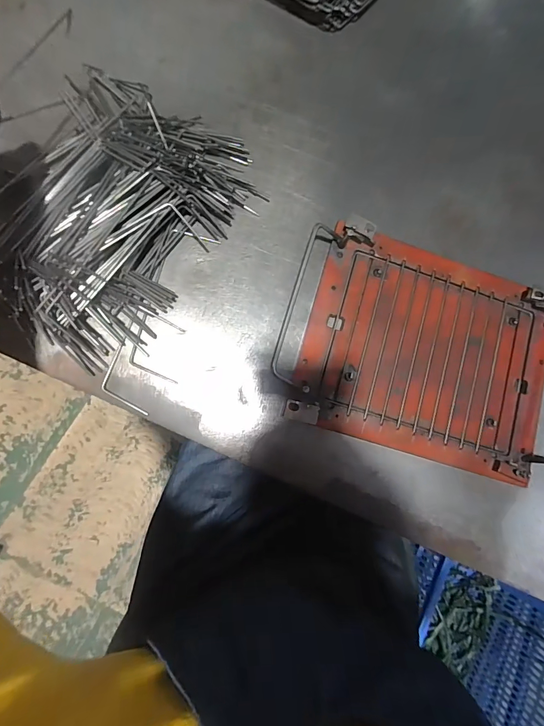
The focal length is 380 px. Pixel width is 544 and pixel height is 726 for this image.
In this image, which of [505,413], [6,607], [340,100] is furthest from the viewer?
[6,607]

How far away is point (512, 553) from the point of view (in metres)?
0.449

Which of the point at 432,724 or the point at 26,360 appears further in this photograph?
the point at 26,360

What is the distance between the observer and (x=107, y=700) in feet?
0.605

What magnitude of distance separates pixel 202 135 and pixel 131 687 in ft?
1.617

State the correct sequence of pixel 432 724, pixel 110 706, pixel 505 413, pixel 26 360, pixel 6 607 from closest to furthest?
pixel 110 706 < pixel 432 724 < pixel 26 360 < pixel 505 413 < pixel 6 607

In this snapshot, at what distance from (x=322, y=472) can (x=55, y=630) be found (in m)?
0.990

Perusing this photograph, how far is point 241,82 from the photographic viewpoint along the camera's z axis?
1.563ft

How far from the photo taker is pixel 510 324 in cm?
45.6

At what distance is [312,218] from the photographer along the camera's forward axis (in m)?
0.462

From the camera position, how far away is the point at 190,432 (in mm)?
422

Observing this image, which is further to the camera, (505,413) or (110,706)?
(505,413)

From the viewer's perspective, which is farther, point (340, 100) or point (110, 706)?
point (340, 100)

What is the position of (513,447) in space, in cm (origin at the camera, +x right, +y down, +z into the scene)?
(29.2, 10.1, 44.5)

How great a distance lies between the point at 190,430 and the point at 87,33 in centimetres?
49.2

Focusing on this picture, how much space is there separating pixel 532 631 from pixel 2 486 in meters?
1.458

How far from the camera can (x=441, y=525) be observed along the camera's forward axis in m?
0.434

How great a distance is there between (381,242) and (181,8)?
0.401 meters

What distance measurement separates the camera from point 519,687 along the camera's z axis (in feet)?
3.141

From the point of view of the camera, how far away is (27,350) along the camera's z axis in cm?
40.5

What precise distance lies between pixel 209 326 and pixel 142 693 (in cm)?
31.9

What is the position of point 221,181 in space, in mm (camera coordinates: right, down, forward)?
(-58, -214, 445)

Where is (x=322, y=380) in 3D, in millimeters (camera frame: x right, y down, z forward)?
(58, 20, 426)
